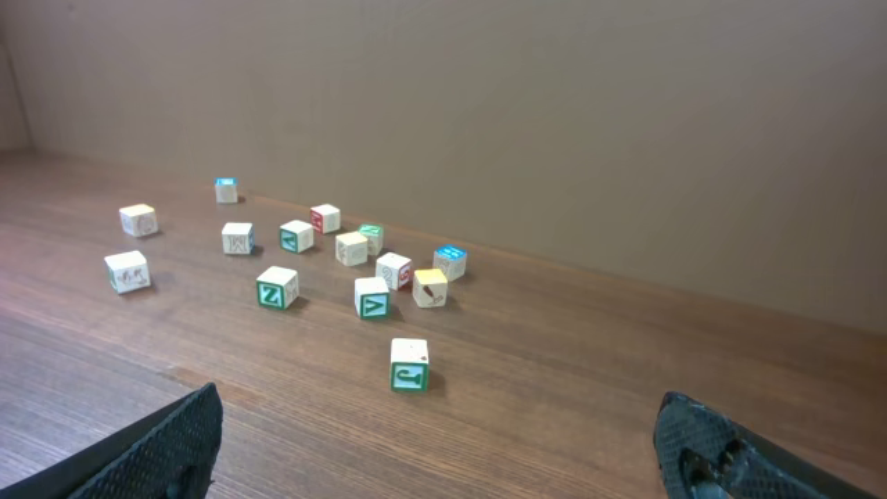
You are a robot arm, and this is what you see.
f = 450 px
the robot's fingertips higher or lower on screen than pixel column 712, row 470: higher
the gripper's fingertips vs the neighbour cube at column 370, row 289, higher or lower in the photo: lower
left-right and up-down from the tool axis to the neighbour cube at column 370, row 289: 7 centimeters to the left, then 15 centimeters down
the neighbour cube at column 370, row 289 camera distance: 44 centimeters
